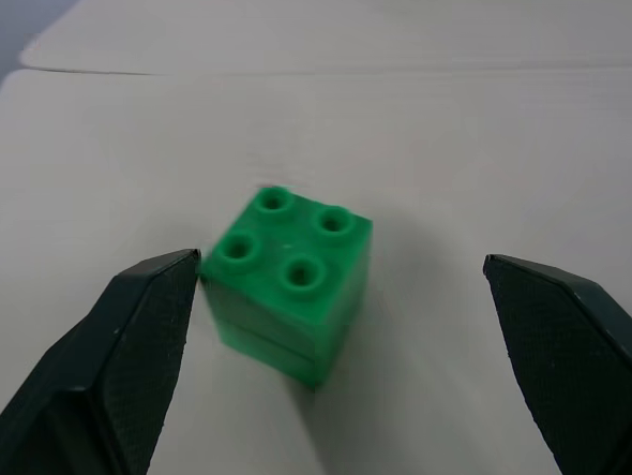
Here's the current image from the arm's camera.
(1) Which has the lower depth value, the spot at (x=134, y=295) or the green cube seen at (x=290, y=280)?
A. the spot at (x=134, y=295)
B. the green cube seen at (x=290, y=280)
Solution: A
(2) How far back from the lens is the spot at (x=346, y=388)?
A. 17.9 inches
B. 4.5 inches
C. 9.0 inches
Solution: B
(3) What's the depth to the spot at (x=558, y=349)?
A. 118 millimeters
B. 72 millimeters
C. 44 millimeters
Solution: B
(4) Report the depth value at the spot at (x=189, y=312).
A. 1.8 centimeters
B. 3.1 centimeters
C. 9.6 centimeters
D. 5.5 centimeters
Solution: C
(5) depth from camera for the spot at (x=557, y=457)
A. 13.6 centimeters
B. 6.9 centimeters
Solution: B
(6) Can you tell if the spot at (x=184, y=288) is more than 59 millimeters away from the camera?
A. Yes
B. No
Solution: A
